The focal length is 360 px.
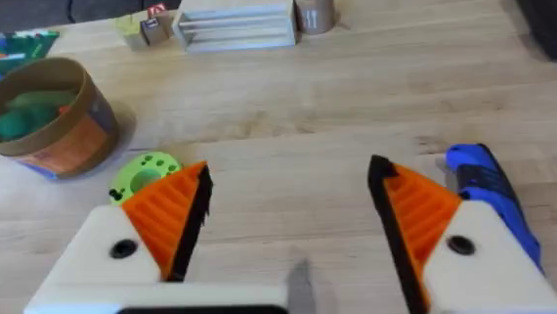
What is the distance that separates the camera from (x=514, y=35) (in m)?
0.487

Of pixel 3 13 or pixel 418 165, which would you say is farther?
pixel 3 13

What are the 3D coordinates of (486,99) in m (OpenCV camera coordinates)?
(0.257, -0.072, 0.439)

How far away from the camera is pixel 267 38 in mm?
554

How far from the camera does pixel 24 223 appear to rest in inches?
17.79

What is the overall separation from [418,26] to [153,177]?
1.421ft

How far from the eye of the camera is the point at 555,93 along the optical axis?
427 millimetres

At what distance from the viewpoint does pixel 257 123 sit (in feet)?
1.567

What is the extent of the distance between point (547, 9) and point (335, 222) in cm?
38.4

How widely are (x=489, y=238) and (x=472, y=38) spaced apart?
0.472 m

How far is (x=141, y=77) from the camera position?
0.568 metres

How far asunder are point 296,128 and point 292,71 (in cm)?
10.5

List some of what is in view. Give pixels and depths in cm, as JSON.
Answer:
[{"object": "bucket", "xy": [44, 112], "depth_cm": 41.5}, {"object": "blue screwdriver", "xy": [488, 187], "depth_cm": 34.0}]

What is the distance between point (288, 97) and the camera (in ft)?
1.620

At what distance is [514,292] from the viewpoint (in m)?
0.099

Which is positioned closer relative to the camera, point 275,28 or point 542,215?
point 542,215

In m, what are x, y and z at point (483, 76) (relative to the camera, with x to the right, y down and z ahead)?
(0.265, -0.104, 0.458)

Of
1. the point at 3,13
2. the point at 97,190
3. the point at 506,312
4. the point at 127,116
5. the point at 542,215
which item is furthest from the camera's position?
the point at 3,13
